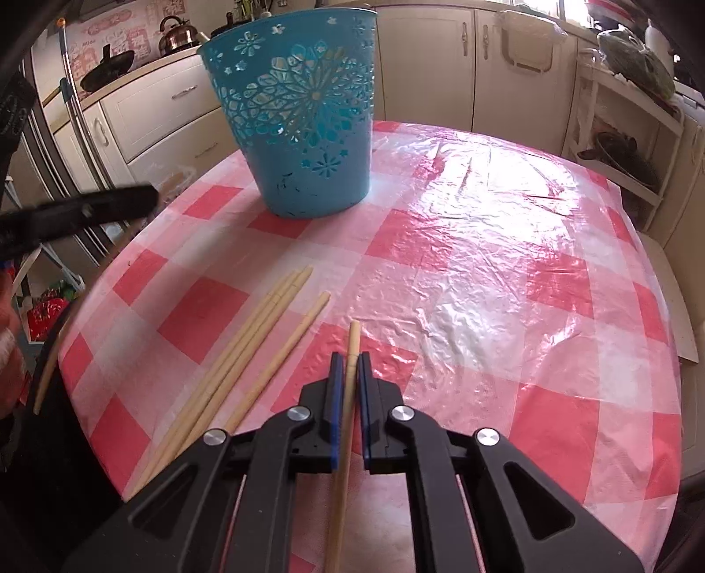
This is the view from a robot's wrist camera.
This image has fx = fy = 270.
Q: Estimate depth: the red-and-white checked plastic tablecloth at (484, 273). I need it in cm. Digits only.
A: 15.9
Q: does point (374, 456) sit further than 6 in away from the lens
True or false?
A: False
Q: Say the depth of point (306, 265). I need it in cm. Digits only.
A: 18.1
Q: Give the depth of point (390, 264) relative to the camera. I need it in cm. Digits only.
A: 17.2
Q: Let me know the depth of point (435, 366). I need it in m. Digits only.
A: 0.127
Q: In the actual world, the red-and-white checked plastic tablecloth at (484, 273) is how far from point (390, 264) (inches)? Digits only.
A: 2.5
